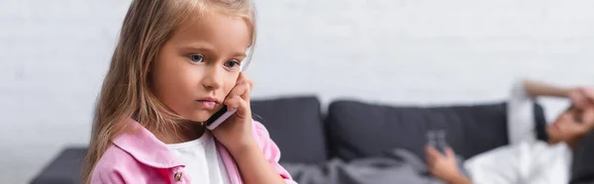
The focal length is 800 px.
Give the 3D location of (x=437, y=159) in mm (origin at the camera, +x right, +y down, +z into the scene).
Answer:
(454, 220, 2607)

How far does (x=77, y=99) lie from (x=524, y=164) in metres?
1.59

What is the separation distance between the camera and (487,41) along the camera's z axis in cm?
304

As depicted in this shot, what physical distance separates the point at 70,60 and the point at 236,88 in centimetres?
212

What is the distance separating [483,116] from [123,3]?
1.35 meters

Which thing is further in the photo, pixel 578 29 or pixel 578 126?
pixel 578 29

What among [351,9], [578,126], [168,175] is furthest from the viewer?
[351,9]

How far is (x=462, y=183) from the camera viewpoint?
8.25ft

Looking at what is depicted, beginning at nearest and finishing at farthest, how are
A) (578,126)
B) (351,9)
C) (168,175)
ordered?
1. (168,175)
2. (578,126)
3. (351,9)

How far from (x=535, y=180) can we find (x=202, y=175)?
6.21ft

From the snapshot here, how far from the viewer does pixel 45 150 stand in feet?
9.84

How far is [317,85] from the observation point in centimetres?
303

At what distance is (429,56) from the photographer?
3037 mm

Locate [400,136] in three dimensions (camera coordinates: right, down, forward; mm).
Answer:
(358, 153, 2785)

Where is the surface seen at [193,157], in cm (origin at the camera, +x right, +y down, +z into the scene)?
(-12, 8, 95)

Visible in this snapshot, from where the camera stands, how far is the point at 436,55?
3043 mm

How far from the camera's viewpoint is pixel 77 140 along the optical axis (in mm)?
3008

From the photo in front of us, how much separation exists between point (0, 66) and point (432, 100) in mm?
1601

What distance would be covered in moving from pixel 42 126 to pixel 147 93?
220cm

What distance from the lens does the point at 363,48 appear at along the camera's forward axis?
3006mm

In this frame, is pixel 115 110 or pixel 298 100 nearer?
pixel 115 110

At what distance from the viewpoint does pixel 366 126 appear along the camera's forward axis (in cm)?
279
